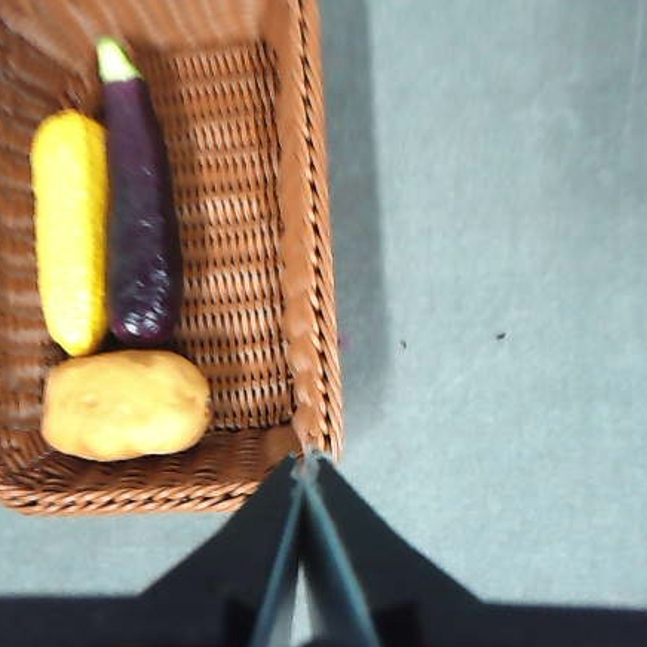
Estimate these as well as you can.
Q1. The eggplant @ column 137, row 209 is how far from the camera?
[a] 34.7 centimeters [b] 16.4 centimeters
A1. a

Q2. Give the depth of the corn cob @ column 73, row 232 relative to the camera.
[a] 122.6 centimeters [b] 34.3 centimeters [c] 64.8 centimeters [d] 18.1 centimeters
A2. b

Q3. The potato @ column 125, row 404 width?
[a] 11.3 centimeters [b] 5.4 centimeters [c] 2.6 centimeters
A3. b

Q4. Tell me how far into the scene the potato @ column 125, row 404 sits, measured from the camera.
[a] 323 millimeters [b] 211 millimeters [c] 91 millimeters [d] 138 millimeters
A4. a

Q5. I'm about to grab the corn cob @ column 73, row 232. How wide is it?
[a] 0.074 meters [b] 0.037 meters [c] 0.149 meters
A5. b

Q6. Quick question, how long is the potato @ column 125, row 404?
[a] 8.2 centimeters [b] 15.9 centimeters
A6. a

